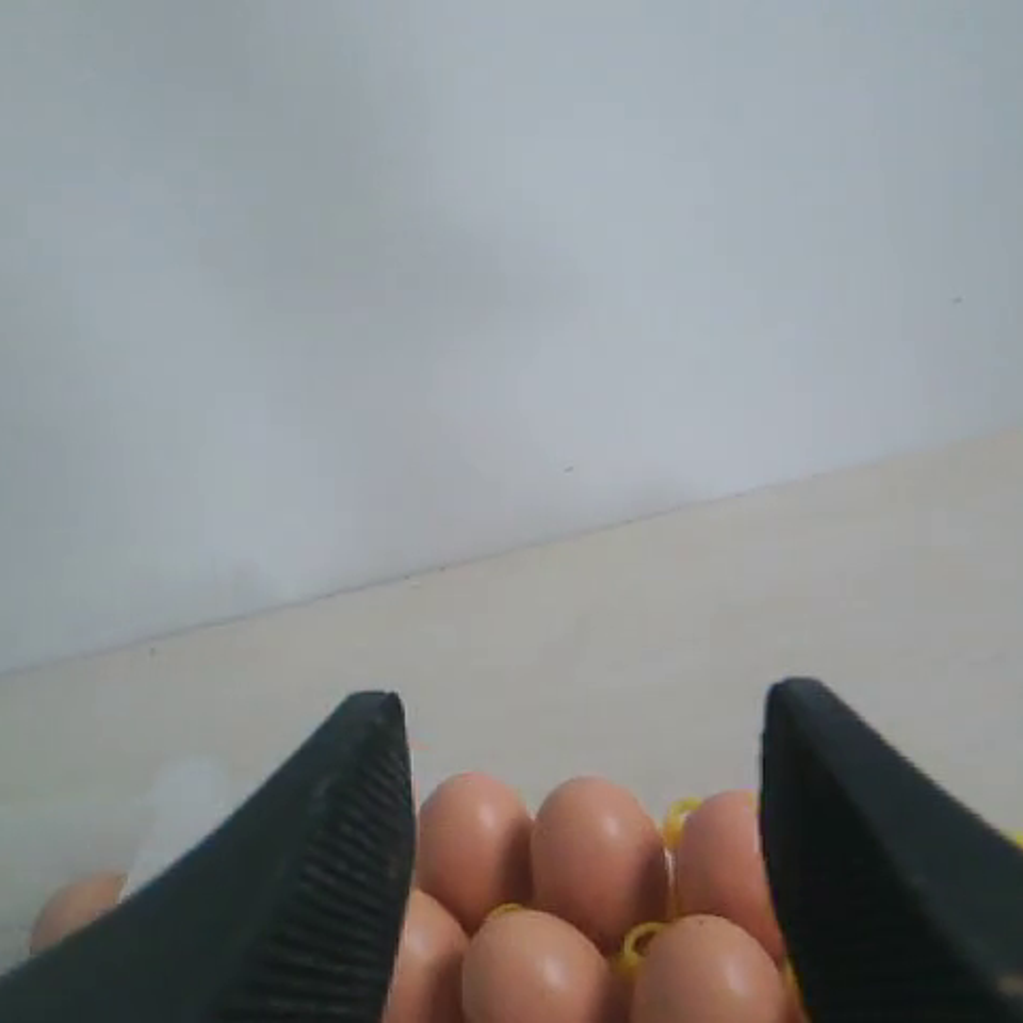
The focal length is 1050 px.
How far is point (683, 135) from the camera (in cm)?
46.4
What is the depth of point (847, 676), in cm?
44.0
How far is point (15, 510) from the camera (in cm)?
58.1
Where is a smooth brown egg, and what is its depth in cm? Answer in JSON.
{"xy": [533, 970], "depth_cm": 28.1}
